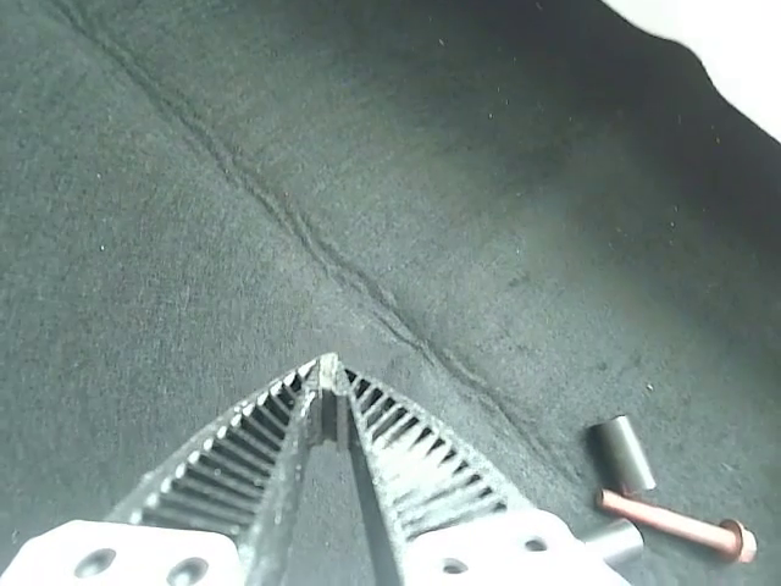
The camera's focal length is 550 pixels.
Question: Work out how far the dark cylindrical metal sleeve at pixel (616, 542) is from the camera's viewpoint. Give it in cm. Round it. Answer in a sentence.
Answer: The dark cylindrical metal sleeve at pixel (616, 542) is at a depth of 23 centimeters.

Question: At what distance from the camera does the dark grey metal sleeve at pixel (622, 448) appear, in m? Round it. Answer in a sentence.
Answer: The distance from the camera to the dark grey metal sleeve at pixel (622, 448) is 0.24 meters.

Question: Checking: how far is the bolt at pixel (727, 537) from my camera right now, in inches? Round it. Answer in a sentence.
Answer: Along the camera's viewing axis, the bolt at pixel (727, 537) is 9 inches out.

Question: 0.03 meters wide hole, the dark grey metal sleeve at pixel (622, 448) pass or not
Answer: Yep

